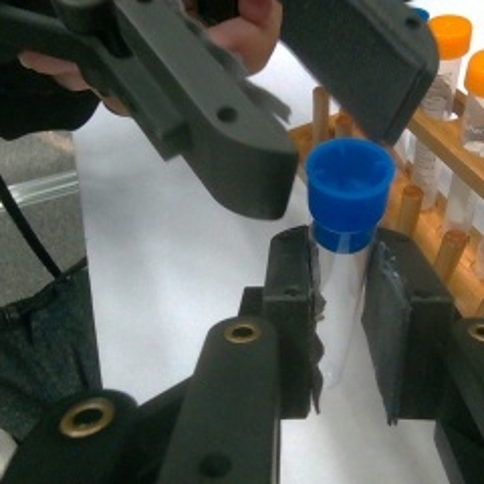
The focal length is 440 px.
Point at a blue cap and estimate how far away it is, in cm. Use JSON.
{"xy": [347, 166], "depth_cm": 7.7}
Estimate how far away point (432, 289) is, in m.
0.075
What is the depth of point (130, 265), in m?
0.274
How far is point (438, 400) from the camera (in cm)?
7.8
